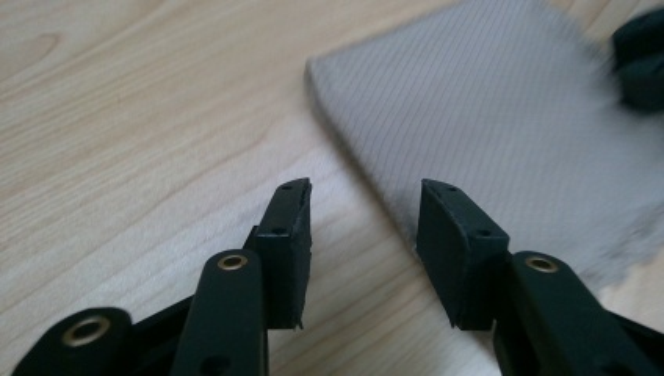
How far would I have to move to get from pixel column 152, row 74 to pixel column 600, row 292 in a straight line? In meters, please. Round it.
0.18
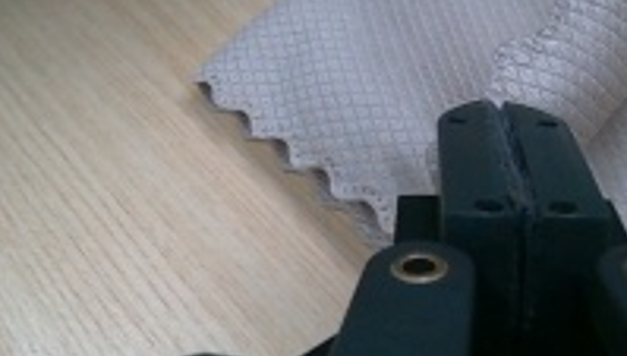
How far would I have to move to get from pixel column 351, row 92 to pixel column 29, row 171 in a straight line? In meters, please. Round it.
0.08
